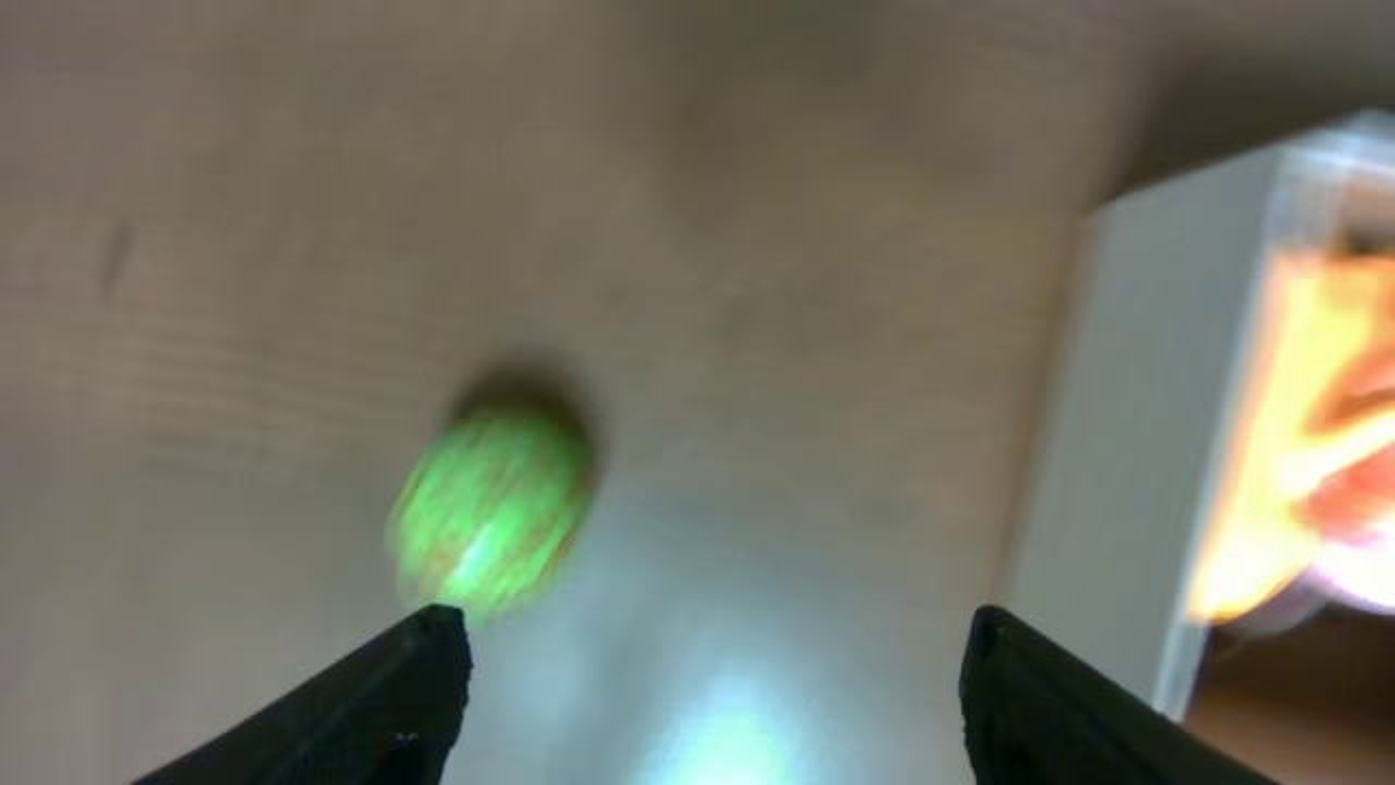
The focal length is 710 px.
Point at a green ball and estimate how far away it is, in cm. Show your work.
Position in the image: (491, 509)
Edges: (412, 473), (568, 551)
Apparent span = √((568 − 412)² + (551 − 473)²) = 174 px
Physical span ≈ 5.8 cm
Depth = focal length × physical span ÷ apparent span = 710 × 5.8 ÷ 174 = 23.7 cm
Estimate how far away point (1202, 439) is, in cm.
21.5
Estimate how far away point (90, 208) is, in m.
0.28
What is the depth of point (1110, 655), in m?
0.23
